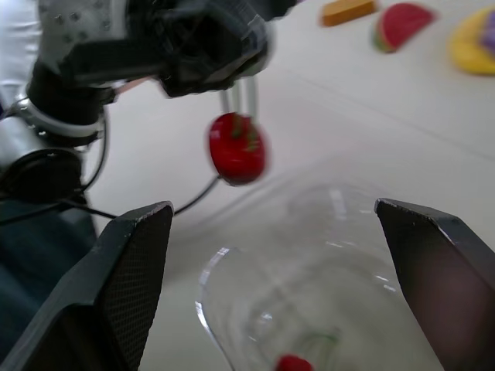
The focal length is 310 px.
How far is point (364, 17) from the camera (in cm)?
60.3
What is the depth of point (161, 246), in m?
0.087
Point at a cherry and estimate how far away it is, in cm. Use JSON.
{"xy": [237, 151], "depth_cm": 12.5}
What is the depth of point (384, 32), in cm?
48.9
